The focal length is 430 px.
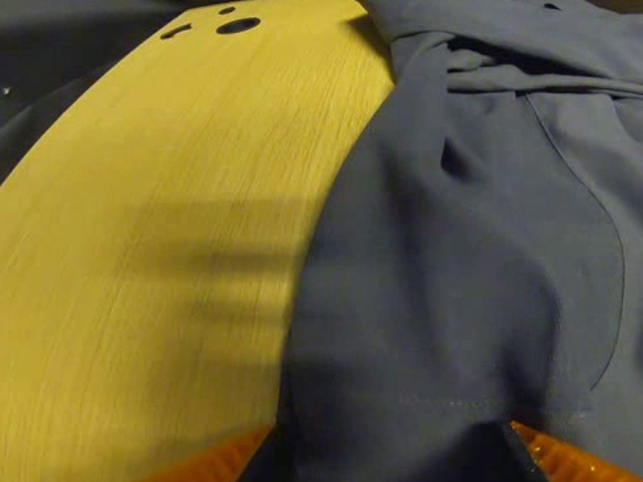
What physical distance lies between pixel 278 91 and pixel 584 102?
0.239 meters

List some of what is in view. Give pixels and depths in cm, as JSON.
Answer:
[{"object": "shirt", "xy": [477, 298], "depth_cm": 17.1}, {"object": "table", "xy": [108, 298], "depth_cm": 21.8}]

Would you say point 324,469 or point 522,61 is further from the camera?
point 522,61

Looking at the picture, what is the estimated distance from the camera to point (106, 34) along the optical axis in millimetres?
539

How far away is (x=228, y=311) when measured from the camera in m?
0.200

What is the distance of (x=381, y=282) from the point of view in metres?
0.188

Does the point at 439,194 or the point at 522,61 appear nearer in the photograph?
the point at 439,194

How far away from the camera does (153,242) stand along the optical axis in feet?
0.782

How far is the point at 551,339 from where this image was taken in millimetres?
148

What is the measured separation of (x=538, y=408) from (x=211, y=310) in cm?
15.6

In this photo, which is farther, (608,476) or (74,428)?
(74,428)

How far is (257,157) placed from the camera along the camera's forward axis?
0.272 meters

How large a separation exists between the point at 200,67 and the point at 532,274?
0.380 m

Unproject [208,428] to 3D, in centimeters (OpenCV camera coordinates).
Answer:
(-5.2, 9.0, 16.2)

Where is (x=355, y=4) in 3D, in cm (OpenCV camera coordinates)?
(2.8, -33.8, 45.5)

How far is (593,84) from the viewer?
0.846 ft

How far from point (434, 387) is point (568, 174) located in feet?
0.539

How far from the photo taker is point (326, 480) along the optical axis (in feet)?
0.452
